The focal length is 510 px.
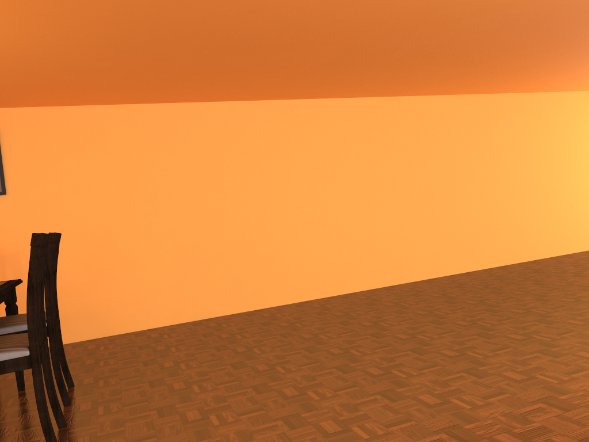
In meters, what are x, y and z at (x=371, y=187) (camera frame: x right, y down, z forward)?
(0.69, -0.30, 4.58)

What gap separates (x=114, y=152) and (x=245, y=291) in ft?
4.87

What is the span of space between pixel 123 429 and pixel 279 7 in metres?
1.93

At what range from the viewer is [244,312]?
4145mm

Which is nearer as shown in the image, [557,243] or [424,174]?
[424,174]

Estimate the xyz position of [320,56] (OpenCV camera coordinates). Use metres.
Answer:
(0.16, -1.03, 3.19)

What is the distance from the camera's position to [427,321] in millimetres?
3178

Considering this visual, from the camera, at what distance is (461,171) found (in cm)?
493

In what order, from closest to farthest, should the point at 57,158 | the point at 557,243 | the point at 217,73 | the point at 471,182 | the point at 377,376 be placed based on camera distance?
the point at 377,376
the point at 217,73
the point at 57,158
the point at 471,182
the point at 557,243

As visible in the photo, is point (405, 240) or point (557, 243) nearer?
point (405, 240)

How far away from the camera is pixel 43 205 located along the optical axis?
365 cm

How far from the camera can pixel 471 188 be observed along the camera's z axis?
4.97 meters

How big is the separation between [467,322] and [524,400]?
1202 mm

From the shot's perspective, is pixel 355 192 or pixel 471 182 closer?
pixel 355 192

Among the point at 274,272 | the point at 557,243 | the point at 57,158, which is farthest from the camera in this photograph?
the point at 557,243

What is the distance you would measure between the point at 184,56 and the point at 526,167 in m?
3.80

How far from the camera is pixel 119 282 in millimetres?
3822

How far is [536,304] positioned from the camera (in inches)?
131

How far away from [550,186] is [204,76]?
3.86 meters

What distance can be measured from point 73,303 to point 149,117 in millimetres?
1488

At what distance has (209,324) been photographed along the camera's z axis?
12.5 feet

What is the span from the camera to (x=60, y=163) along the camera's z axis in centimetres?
370

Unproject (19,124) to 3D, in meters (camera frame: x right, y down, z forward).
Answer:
(-1.94, -0.68, 3.60)
